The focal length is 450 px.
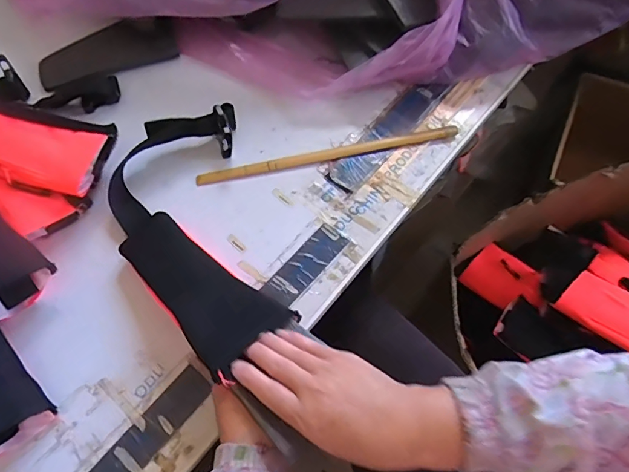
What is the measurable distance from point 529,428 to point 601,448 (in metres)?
0.05

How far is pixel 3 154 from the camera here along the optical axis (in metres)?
0.51

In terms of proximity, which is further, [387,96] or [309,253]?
[387,96]

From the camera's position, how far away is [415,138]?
1.907 feet

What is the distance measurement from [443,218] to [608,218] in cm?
35.7

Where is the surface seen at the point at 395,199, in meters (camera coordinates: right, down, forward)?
(0.099, -0.045, 0.554)

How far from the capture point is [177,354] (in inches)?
18.74

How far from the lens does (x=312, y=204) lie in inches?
21.72

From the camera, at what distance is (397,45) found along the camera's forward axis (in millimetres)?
573

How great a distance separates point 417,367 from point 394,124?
312 millimetres

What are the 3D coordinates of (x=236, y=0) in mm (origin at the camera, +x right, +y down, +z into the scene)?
(-104, -313, 592)

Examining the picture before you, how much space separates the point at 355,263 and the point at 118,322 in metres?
0.28

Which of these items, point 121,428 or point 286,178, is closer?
point 121,428

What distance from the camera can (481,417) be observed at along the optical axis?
0.33 m

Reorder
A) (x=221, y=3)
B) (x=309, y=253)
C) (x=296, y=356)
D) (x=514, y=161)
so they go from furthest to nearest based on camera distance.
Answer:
1. (x=514, y=161)
2. (x=221, y=3)
3. (x=309, y=253)
4. (x=296, y=356)

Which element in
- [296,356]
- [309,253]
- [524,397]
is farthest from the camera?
[309,253]

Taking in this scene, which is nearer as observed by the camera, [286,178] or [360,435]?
[360,435]

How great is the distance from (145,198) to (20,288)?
0.17 meters

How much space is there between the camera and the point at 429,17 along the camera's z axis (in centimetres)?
56.8

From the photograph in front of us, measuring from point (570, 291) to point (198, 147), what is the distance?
650mm

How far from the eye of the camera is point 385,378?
0.38m

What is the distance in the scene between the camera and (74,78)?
0.64 metres

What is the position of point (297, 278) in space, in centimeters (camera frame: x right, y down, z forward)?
(-2.0, 4.9, 51.2)
